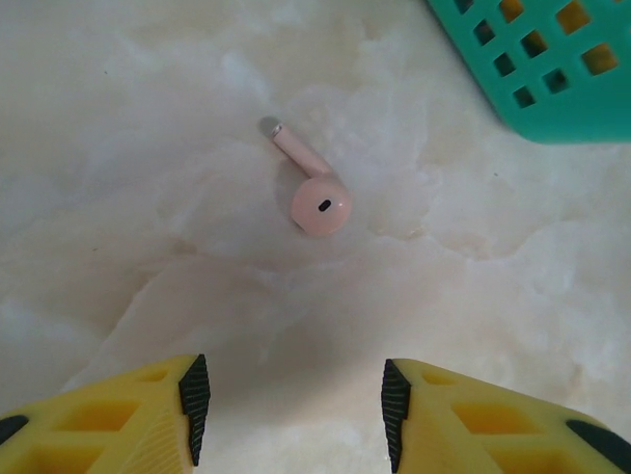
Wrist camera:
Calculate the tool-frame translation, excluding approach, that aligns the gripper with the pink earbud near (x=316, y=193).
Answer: Right by 0.5cm, up by 3.0cm
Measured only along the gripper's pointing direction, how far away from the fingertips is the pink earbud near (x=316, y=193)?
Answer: 3.8cm
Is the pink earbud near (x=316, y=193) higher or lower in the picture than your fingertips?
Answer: Higher
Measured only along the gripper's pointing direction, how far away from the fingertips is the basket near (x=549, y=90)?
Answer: 4.1cm
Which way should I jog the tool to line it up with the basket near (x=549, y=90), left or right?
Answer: Right
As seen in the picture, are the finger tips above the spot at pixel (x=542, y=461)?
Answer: Yes
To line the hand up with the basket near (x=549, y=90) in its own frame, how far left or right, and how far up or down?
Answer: Right by 6.6cm, up by 5.8cm
